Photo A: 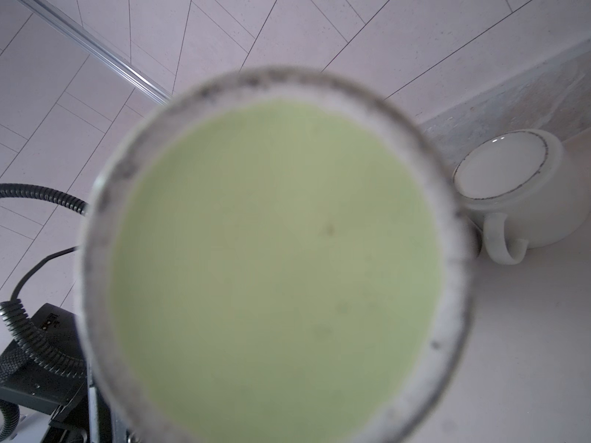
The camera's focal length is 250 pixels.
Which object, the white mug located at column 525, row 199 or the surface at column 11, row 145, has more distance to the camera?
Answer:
the surface at column 11, row 145
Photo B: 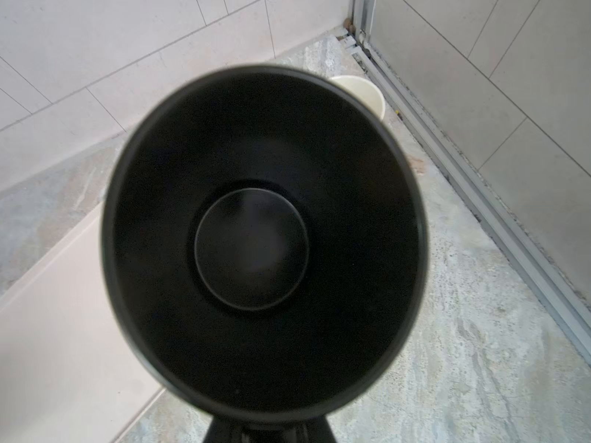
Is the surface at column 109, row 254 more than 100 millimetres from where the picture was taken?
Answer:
nope
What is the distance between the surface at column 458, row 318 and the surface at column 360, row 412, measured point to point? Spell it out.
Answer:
one hundred thirty-three millimetres
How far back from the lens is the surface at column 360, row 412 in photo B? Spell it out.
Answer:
two hundred thirty-nine millimetres
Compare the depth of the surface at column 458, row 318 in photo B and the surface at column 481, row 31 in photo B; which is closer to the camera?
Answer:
the surface at column 458, row 318 in photo B
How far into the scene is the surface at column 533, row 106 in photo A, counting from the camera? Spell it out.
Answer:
three hundred sixty-one millimetres
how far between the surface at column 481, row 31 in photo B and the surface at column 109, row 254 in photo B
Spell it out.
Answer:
four hundred seven millimetres
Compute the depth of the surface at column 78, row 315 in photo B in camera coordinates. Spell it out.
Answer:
two hundred ninety-eight millimetres
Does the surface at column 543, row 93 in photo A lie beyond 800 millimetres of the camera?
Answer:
nope
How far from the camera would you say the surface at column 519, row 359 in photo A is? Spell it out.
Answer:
two hundred thirty-nine millimetres
